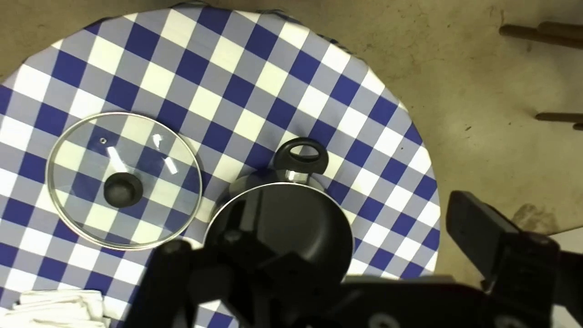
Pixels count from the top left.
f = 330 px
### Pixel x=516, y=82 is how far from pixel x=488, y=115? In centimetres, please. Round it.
about 17 cm

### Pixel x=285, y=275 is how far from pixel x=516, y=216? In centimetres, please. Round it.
about 188 cm

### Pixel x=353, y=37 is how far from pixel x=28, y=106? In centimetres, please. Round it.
about 107 cm

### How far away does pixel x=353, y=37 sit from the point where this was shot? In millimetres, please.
about 1271 mm

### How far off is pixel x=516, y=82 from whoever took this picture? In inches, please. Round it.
about 56 in

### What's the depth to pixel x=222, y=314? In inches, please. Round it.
about 27 in

